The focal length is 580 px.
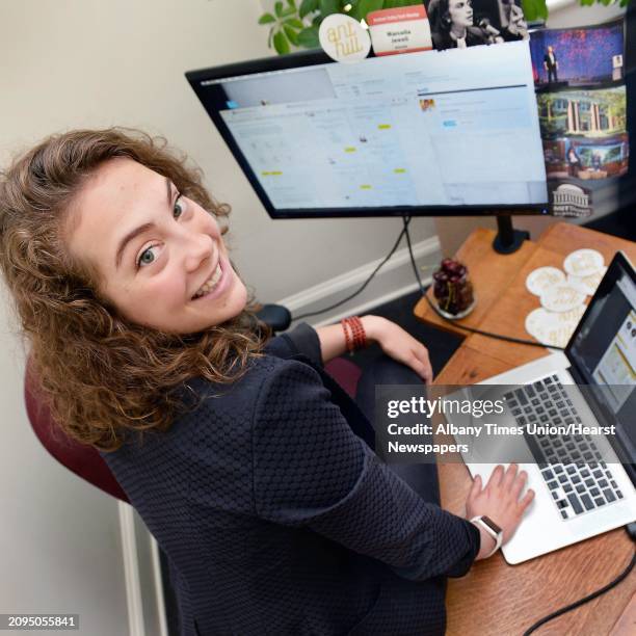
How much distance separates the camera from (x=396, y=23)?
2.74 feet

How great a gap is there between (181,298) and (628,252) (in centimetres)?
79

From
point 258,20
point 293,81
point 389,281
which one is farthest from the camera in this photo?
point 389,281

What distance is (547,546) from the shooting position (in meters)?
0.80

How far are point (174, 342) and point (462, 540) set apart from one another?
1.57ft

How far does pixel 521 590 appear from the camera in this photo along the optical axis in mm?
786

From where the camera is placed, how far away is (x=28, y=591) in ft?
3.63

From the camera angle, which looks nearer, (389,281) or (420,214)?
(420,214)

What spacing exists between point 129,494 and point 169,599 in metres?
0.95

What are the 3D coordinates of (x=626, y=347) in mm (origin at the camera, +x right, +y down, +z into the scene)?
(411, 39, 776)

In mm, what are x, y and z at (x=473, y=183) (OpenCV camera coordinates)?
(275, -238, 1032)

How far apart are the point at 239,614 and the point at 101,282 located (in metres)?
0.50

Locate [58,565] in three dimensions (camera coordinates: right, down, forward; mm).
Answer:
(-549, 525, 1234)

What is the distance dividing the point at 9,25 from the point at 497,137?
39.3 inches

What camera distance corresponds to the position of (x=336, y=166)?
1114mm

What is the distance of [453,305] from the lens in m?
1.09

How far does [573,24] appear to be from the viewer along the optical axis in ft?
5.02

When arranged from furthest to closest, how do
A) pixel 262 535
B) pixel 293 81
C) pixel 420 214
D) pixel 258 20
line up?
1. pixel 258 20
2. pixel 420 214
3. pixel 293 81
4. pixel 262 535

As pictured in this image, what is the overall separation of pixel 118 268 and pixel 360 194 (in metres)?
0.58

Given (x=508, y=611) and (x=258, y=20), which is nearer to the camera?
(x=508, y=611)

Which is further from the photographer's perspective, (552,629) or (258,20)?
(258,20)

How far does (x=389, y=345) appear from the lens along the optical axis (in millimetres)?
1108

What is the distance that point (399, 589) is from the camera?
2.78 feet
